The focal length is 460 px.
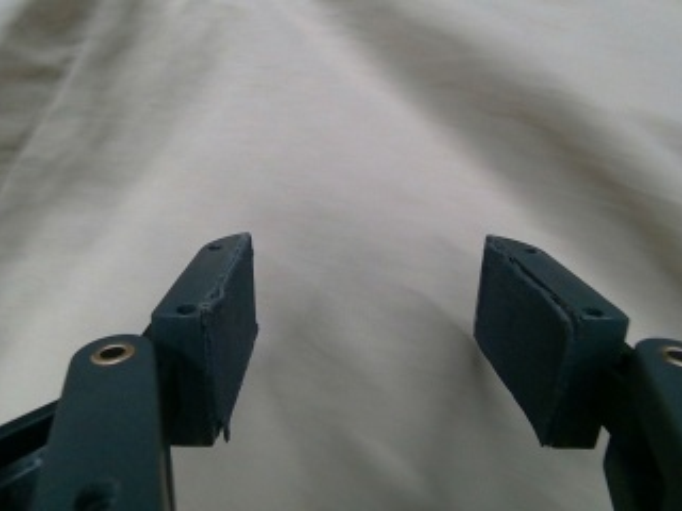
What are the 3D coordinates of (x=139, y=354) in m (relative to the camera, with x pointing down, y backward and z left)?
(0.015, -0.069, 0.030)

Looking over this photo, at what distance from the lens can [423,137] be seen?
7.24 inches

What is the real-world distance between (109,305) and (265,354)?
59 mm

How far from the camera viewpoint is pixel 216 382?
78 millimetres

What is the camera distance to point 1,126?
0.612ft

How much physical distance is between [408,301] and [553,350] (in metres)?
0.076

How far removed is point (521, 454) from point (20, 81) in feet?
0.780

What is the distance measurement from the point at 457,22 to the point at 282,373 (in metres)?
0.159

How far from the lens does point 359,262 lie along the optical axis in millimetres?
161

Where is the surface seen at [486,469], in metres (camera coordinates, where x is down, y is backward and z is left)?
(0.061, -0.132, -0.041)

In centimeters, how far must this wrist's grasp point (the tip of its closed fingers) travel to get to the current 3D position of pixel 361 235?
5.4

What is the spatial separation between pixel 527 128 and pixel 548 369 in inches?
4.97

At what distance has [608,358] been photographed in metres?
0.075

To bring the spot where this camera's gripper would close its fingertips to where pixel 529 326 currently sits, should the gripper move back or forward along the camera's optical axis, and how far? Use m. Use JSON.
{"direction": "back", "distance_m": 0.026}

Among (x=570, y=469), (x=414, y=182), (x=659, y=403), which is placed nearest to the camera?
(x=659, y=403)

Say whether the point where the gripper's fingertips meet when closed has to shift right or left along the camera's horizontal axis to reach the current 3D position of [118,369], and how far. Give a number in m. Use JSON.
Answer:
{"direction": "left", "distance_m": 0.038}

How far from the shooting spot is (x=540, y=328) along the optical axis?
83 millimetres

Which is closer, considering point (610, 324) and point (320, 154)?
point (610, 324)

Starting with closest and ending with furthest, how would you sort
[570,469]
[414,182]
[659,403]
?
[659,403], [570,469], [414,182]

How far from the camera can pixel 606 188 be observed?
167mm

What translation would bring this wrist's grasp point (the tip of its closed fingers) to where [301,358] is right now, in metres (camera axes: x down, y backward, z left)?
(0.027, -0.038, 0.019)

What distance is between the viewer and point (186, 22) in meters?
0.208

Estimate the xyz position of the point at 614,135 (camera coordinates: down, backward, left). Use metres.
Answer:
(-0.044, -0.171, -0.100)

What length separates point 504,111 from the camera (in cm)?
18.4

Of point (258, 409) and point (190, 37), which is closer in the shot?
point (258, 409)

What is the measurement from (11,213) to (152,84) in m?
0.078

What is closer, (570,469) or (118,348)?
(118,348)
